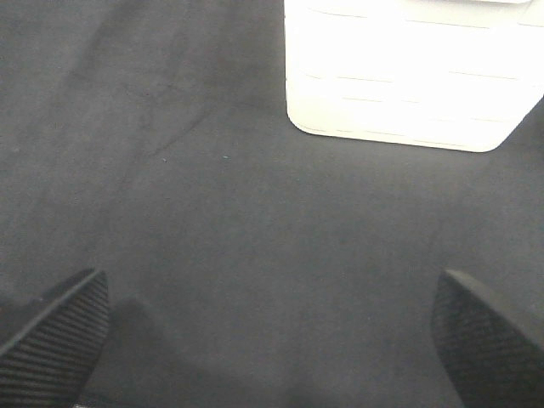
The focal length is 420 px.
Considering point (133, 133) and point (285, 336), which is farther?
point (133, 133)

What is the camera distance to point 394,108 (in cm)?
37.2

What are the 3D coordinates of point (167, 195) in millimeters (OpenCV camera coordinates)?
(-90, 6, 369)

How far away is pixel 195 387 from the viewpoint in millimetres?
291

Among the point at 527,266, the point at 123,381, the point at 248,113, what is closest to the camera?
the point at 123,381

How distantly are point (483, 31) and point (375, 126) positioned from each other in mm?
123

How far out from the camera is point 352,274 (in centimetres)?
34.0

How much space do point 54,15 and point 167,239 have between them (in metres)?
0.313

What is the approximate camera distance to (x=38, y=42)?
45.6 cm

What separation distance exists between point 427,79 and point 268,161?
152 mm

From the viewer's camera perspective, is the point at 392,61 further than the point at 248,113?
No

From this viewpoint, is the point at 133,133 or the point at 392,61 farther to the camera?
the point at 133,133

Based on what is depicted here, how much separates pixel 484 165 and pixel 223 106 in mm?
258

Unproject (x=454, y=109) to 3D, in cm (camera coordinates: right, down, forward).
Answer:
(15.6, -6.9, 36.6)

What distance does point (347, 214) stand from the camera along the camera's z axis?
37.0 centimetres

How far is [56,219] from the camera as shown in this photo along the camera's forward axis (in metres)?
0.351

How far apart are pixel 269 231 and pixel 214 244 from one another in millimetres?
46

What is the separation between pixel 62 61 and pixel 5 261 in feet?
0.718

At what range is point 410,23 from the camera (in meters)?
0.297

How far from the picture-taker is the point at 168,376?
0.962 feet

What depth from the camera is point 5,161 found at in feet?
1.228

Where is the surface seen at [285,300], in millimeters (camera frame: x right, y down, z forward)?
(10, 85, 326)

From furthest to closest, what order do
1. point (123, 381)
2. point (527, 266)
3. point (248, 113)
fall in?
point (248, 113) → point (527, 266) → point (123, 381)
